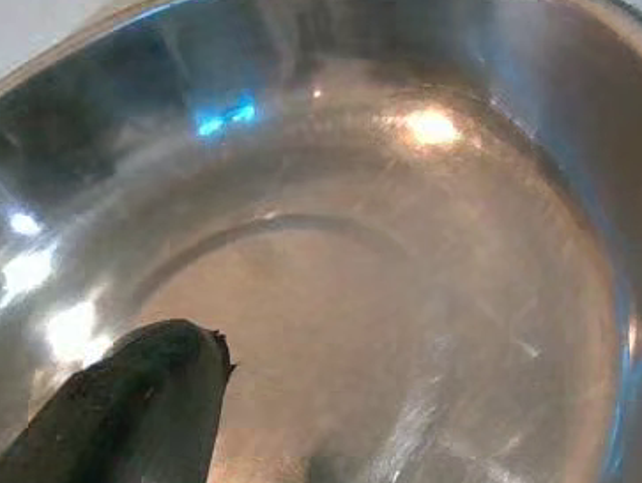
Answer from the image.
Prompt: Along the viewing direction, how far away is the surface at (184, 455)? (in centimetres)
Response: 8.8

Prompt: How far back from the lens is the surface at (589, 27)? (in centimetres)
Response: 11.6

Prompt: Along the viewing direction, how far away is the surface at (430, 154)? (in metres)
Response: 0.150

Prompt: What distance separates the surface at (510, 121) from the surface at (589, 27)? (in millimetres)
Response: 28

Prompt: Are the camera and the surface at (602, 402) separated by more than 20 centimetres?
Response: No

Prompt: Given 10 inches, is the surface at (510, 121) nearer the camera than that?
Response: Yes

